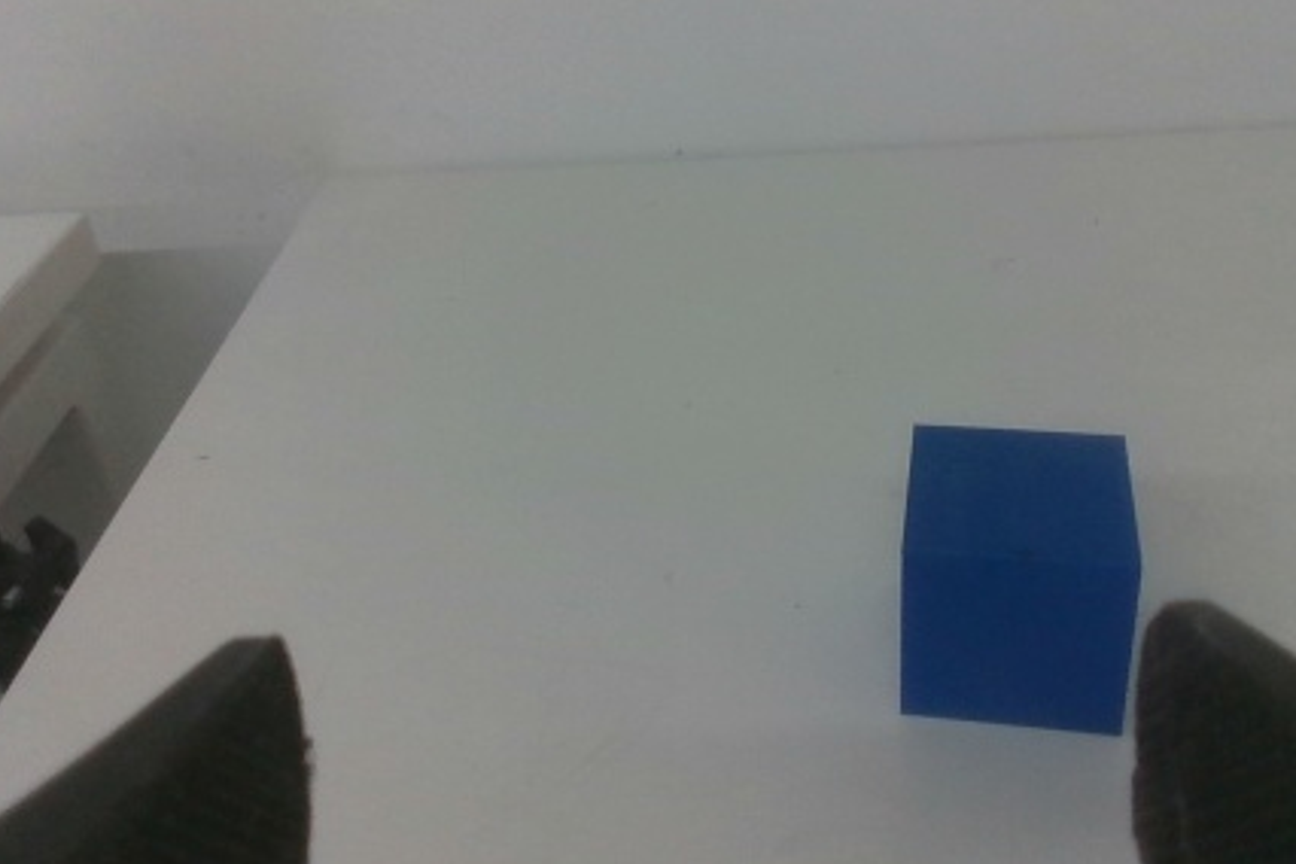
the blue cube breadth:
2.0 in
